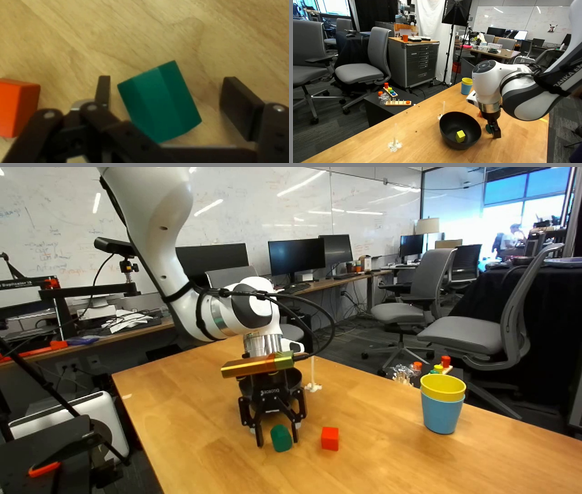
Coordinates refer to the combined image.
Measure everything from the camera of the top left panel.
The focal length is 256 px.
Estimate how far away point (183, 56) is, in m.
0.175
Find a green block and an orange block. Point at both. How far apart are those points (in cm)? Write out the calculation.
Green block: at (159, 103), depth ≈ 13.7 cm
Orange block: at (1, 107), depth ≈ 16.0 cm
Offset across the image ≈ 9.5 cm
Depth offset = 16.0 - 13.7 = 2.3 cm
Straight-line distance = √(offset across the image² + depth offset²) = √(9.5² + 2.3²) = 9.8 cm
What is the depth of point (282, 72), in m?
0.166
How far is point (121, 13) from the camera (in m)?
0.183
